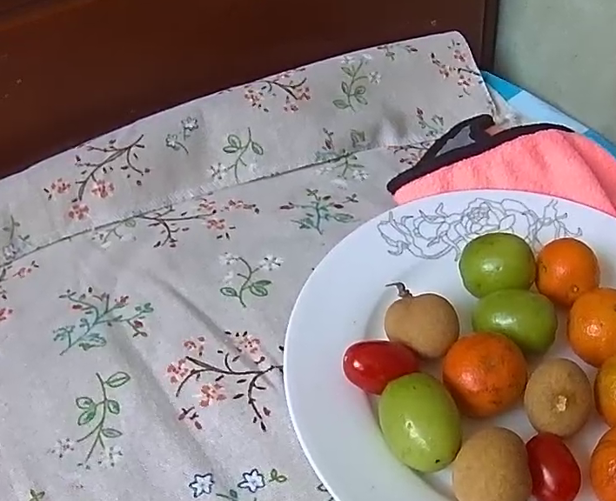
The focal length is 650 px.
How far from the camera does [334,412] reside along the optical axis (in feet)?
0.758

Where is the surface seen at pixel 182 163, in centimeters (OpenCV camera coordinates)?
(-7.0, -5.1, 36.3)

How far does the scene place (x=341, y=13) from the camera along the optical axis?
415 mm

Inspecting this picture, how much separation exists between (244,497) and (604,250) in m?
0.201

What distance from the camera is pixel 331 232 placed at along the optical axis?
33.4cm

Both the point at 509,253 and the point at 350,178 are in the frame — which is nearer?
the point at 509,253

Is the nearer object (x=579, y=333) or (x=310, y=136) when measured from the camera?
(x=579, y=333)

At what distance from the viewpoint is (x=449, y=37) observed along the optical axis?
0.450 meters

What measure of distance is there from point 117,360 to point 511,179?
0.214 m

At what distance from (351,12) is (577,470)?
0.325 metres

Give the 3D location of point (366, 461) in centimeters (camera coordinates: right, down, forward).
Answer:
(2.1, 7.2, 21.6)

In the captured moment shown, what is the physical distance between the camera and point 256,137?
1.238ft

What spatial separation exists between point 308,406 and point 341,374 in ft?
0.069

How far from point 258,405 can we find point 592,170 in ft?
0.759

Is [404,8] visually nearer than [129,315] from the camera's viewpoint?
No

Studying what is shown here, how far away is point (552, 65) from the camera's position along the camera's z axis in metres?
0.461

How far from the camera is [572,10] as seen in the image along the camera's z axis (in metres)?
0.422

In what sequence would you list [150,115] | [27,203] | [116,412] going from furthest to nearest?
[150,115], [27,203], [116,412]

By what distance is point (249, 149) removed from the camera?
0.376m

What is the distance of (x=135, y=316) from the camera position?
288 millimetres

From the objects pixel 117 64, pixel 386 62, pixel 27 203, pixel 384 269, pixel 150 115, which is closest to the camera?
pixel 384 269

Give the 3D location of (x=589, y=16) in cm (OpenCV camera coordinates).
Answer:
(19.9, -17.3, 41.1)

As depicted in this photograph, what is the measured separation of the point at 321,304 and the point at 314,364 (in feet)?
0.100
